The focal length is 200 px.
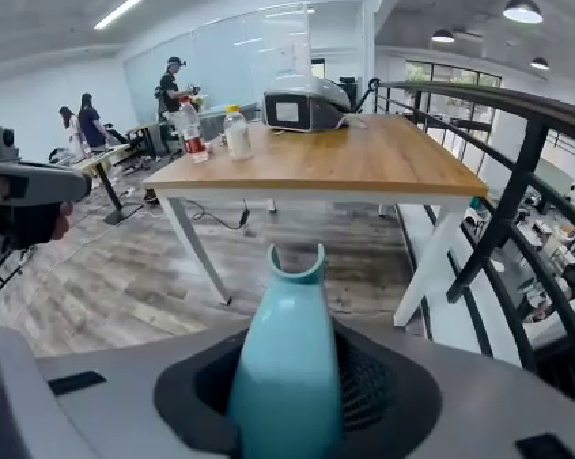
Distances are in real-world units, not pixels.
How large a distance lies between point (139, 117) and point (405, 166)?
6174 millimetres

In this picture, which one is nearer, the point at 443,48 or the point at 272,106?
the point at 272,106

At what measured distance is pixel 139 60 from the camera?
3358 mm

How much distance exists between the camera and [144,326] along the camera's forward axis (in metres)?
1.021

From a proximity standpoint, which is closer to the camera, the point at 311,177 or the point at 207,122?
the point at 311,177

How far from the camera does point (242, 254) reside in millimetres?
1413

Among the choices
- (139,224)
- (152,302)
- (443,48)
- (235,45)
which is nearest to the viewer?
(152,302)

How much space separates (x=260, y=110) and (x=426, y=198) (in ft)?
12.477

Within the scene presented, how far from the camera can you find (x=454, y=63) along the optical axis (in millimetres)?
3611

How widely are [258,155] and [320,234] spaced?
933 mm

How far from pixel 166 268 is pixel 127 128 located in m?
5.109

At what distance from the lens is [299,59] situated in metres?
2.858

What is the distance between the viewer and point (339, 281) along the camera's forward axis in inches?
44.87

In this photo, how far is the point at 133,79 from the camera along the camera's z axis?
3663 mm

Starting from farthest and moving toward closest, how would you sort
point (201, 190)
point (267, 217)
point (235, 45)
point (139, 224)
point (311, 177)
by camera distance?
point (235, 45) → point (139, 224) → point (267, 217) → point (201, 190) → point (311, 177)

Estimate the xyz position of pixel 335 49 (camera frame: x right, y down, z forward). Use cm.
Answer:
(111.0, -443.9, 395.7)

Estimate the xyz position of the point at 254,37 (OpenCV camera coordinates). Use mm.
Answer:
(-633, -3347, 2766)

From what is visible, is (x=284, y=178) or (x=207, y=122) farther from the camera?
(x=207, y=122)

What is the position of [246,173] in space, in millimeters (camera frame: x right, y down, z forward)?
(-112, -152, 544)

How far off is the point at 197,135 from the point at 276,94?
1.317 feet

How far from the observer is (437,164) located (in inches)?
18.31

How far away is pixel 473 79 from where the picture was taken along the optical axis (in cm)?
366.2

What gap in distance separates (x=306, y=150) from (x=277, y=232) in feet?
3.166
